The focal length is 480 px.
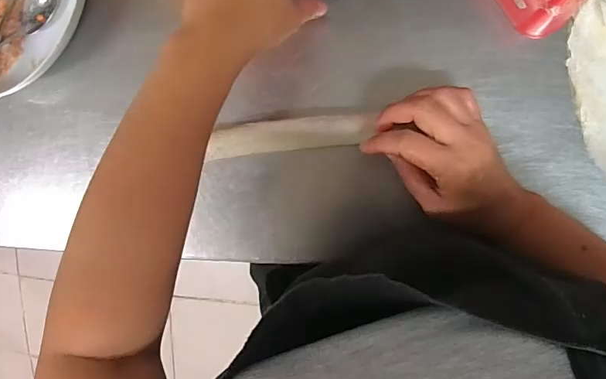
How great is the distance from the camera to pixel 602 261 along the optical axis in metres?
0.318

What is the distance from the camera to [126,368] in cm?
25.1

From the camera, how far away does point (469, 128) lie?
336mm

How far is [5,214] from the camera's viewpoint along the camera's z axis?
0.456 m

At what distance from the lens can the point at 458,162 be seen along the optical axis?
32.7 cm

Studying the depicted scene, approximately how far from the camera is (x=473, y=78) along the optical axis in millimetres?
398

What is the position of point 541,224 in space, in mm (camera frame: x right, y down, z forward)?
(189, 25, 345)

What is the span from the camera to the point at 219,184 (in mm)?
429

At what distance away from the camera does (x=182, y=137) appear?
27.1 cm

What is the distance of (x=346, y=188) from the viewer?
0.699 metres
